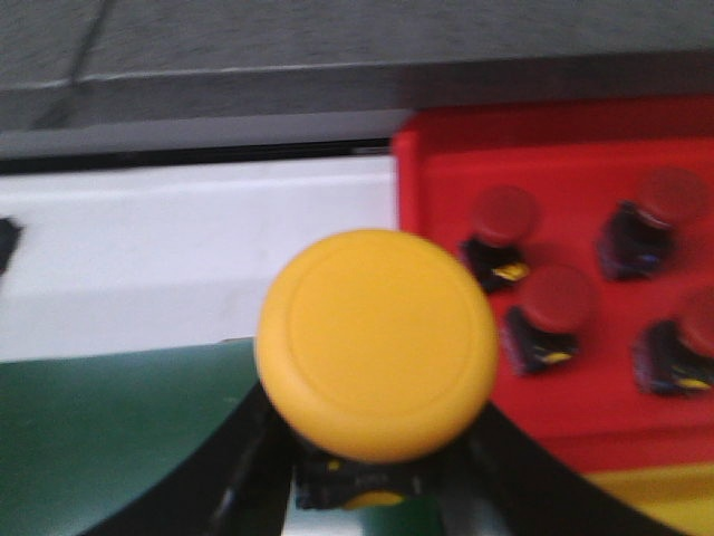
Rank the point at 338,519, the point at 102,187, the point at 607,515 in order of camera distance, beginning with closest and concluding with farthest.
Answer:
1. the point at 607,515
2. the point at 338,519
3. the point at 102,187

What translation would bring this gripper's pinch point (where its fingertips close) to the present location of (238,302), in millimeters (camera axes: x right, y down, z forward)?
(-82, 0, 259)

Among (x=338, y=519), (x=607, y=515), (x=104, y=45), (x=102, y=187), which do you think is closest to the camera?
(x=607, y=515)

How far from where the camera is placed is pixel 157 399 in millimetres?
271

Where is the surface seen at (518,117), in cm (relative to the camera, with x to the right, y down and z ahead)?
(11.6, -9.7, 39.0)

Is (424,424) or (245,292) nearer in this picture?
(424,424)

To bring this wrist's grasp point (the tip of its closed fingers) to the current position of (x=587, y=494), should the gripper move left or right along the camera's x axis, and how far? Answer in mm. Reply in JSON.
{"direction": "right", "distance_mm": 26}

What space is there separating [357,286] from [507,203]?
240mm

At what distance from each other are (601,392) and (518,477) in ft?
0.937

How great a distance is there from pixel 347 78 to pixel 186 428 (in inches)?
8.88

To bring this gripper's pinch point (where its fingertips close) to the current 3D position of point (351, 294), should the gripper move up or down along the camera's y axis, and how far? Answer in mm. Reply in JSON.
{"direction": "up", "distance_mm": 26}

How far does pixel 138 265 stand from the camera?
0.394 meters

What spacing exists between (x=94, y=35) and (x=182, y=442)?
0.919ft

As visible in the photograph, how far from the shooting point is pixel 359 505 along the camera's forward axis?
0.310 ft

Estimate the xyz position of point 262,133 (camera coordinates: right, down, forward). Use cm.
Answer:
(-6.9, -9.2, 41.7)

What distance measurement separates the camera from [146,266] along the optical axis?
393 mm

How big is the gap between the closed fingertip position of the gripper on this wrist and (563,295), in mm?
190

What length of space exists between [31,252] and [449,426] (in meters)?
0.413

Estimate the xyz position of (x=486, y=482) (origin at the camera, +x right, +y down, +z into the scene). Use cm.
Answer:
(1.7, 3.0, 7.2)

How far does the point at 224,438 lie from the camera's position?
0.281ft

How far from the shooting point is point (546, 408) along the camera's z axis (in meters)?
0.322

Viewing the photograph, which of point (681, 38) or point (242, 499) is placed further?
point (681, 38)

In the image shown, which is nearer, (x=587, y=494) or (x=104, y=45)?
(x=587, y=494)

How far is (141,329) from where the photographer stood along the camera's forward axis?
0.368 metres

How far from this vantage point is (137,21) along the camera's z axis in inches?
14.96

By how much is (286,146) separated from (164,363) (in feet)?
0.691

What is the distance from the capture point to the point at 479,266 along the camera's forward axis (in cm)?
33.3
